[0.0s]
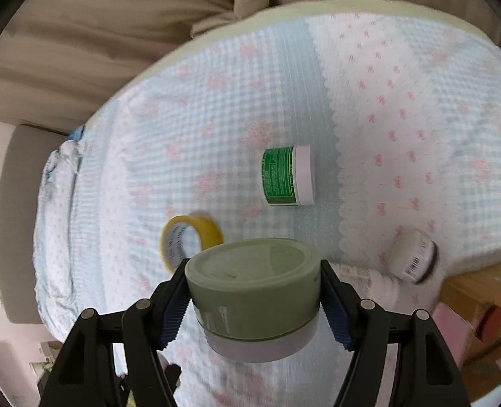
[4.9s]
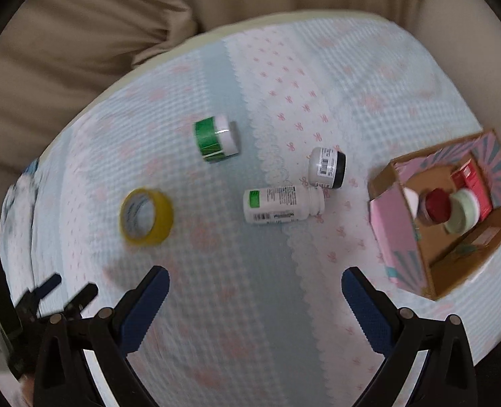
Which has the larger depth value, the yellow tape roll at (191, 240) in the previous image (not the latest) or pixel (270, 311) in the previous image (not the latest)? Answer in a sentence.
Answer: Comparing how far the yellow tape roll at (191, 240) in the previous image (not the latest) and pixel (270, 311) in the previous image (not the latest) are from the camera, the farther is the yellow tape roll at (191, 240) in the previous image (not the latest).
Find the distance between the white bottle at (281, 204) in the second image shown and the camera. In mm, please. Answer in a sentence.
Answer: Measured from the camera, the white bottle at (281, 204) in the second image shown is 261 mm away.
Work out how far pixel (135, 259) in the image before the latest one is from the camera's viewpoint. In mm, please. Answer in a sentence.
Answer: The estimated depth of pixel (135, 259) in the image before the latest one from the camera is 378 mm.
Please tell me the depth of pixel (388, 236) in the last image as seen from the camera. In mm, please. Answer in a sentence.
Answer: Pixel (388, 236) in the last image is at a depth of 220 mm.
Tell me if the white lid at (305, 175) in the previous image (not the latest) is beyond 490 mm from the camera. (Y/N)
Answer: N.
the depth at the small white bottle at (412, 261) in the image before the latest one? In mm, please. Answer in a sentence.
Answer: From the lens, the small white bottle at (412, 261) in the image before the latest one is about 151 mm away.
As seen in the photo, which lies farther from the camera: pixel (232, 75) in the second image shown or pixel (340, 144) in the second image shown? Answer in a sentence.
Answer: Seen from the camera, of pixel (232, 75) in the second image shown and pixel (340, 144) in the second image shown the further one is pixel (232, 75) in the second image shown.
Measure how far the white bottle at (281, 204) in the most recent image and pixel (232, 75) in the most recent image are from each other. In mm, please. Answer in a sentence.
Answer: The direct distance between the white bottle at (281, 204) in the most recent image and pixel (232, 75) in the most recent image works out to 310 mm.
